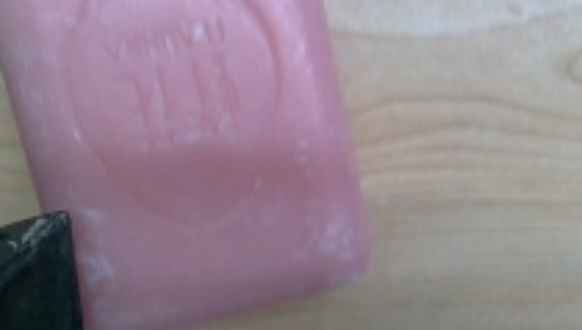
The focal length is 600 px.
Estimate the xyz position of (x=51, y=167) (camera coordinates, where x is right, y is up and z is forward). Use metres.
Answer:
(-0.037, -0.001, 0.093)

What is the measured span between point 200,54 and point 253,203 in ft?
0.079

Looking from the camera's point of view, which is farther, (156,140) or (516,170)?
(516,170)

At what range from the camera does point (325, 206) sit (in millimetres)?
96

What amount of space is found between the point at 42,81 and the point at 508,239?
0.098 meters

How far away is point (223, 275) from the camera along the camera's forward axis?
9.5cm

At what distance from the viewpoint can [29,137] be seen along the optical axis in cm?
9.3

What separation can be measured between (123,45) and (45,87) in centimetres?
1.3

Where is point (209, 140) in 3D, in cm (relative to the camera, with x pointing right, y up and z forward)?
(-1.3, 0.4, 9.4)

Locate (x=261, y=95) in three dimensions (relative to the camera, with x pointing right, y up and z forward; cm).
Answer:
(-0.4, 1.0, 9.4)

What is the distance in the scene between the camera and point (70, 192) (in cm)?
9.3

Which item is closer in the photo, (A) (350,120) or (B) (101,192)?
(B) (101,192)

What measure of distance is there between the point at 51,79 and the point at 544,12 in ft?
0.325

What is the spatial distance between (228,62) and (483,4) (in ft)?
0.208

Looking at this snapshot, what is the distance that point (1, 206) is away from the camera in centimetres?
12.2

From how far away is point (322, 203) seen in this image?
0.096 m

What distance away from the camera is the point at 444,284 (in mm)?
130

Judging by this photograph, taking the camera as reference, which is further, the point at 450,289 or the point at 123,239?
the point at 450,289

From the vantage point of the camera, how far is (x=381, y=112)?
128 millimetres

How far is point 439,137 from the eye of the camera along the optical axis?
129 mm

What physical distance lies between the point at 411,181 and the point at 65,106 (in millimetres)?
71
